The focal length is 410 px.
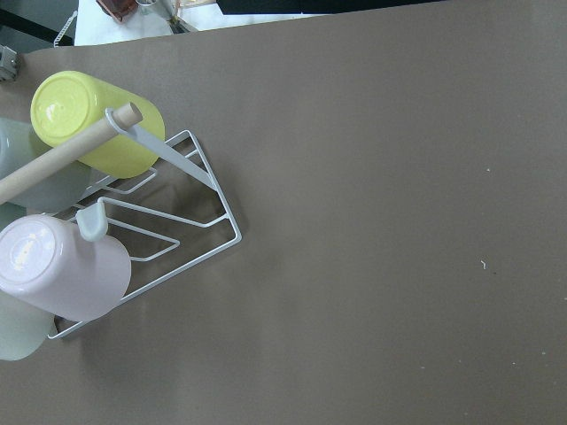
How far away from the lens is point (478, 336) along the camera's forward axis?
0.354 metres

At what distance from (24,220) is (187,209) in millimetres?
168

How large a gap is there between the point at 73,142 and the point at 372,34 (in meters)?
0.309

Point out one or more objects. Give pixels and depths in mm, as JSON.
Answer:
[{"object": "upturned pink tumbler", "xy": [66, 266], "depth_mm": 279}]

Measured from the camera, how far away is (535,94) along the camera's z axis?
0.379m

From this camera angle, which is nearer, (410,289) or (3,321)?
(3,321)

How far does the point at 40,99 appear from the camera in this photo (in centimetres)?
29.1

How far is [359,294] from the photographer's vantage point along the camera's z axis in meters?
0.380

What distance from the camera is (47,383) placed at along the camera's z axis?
16.87 inches

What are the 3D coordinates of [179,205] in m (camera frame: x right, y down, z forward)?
(-0.109, -0.009, 0.431)

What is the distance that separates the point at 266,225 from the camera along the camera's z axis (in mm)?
410

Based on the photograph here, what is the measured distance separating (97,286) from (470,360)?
1.024 ft

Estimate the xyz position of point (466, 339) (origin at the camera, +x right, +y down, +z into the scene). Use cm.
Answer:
(15.8, 10.8, 35.6)

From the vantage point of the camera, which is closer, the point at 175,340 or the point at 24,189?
the point at 24,189

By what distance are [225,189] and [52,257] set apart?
0.614 ft

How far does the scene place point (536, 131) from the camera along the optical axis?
373 millimetres

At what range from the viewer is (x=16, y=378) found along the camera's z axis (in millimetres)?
437

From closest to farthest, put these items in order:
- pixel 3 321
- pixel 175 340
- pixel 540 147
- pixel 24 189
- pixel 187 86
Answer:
pixel 24 189 < pixel 3 321 < pixel 540 147 < pixel 175 340 < pixel 187 86
